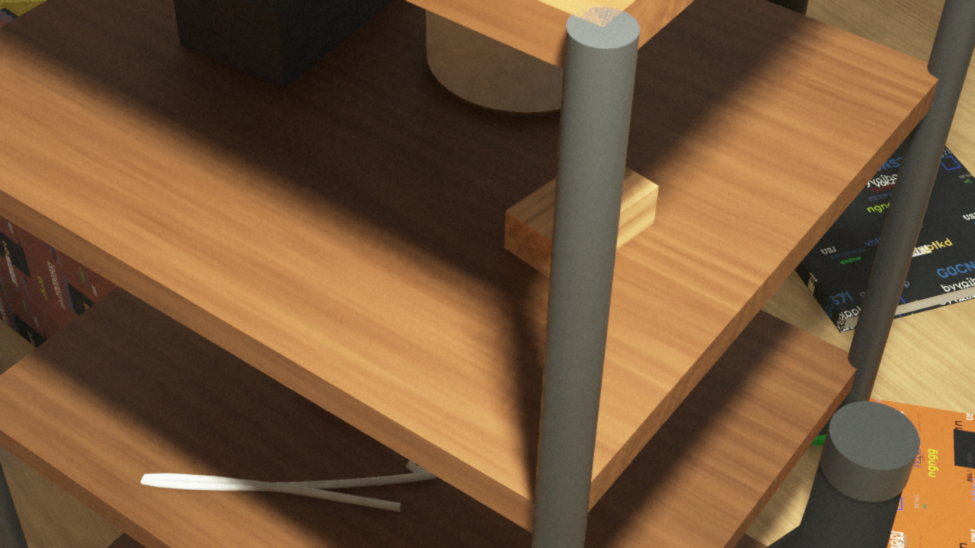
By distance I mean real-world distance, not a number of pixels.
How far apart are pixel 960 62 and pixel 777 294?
423mm

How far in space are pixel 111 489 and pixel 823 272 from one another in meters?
0.521

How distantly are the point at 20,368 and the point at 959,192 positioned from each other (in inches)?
25.84

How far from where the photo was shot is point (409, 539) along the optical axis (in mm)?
610

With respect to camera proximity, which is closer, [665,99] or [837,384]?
[665,99]

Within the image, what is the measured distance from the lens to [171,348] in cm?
68.5

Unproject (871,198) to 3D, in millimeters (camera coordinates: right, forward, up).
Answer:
(266, 1027, 52)

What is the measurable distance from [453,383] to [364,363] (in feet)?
0.094

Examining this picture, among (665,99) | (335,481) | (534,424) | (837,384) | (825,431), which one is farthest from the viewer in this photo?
(825,431)

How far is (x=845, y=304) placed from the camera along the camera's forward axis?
37.42 inches

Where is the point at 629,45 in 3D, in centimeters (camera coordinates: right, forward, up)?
(2.9, 29.9, 4.6)

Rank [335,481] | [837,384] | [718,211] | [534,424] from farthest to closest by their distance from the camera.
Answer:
[837,384], [335,481], [718,211], [534,424]

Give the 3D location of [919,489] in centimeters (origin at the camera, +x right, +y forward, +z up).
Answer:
(24.3, 83.6, -12.1)

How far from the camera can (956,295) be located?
0.970 m

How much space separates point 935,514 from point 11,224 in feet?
1.786

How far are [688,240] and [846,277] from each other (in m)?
0.497

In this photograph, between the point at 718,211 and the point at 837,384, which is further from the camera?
the point at 837,384

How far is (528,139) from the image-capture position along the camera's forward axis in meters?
0.538

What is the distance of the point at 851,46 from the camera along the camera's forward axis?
1.918ft

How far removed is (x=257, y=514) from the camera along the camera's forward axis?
0.618m

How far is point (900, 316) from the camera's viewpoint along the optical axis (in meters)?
0.961

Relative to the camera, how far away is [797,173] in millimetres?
527

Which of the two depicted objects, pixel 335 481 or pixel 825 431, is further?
pixel 825 431
